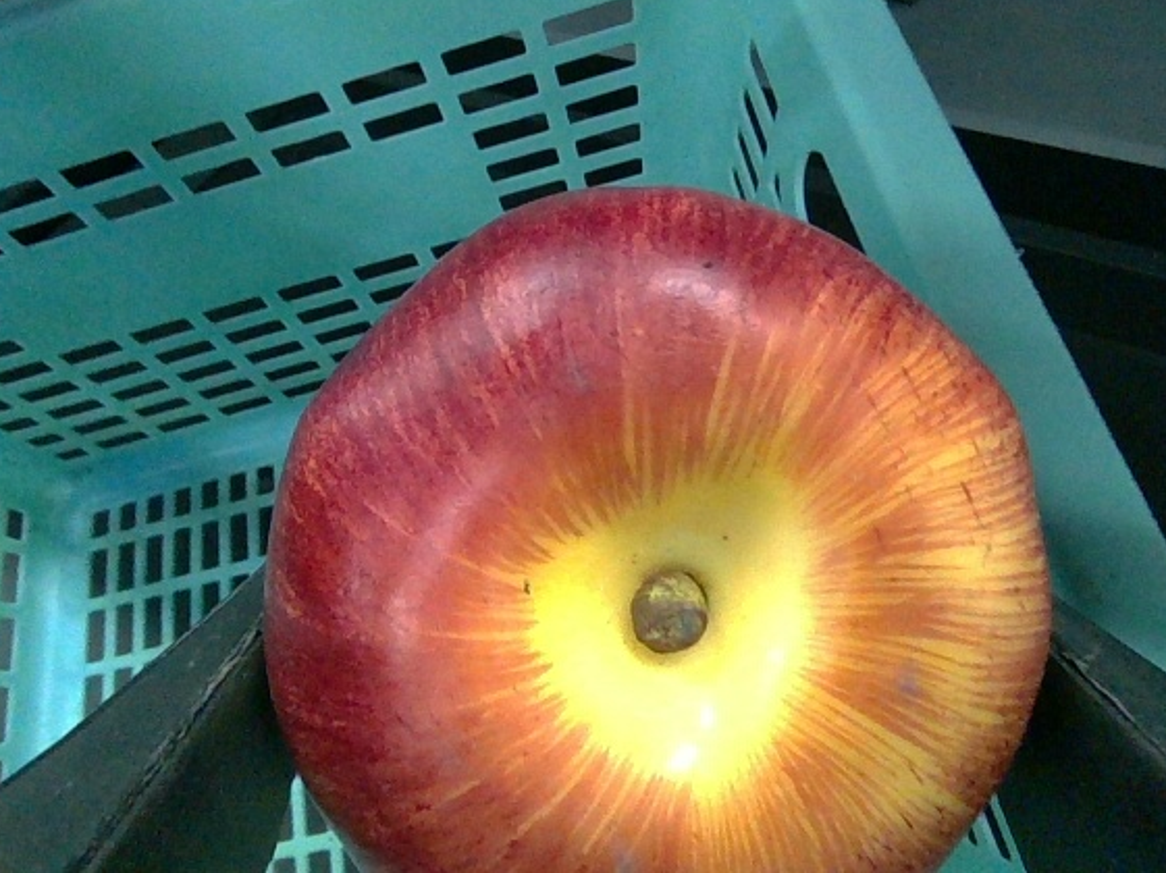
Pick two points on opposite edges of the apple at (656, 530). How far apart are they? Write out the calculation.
Real size ≈ 6.4 cm
Opposite edges: (273, 530), (1040, 530)
Apparent size = 1040 − 273 = 767 px
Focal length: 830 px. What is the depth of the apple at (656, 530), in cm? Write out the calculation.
Depth = focal length × real size / apparent size = 830 × 6.4 / 767 = 6.9 cm
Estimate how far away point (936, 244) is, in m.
0.153
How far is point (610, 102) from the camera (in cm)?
28.0
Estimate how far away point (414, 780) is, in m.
0.063
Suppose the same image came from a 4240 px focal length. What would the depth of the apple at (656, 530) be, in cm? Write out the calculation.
Depth = focal length × real size / apparent size = 4240 × 6.4 / 767 = 35.4 cm
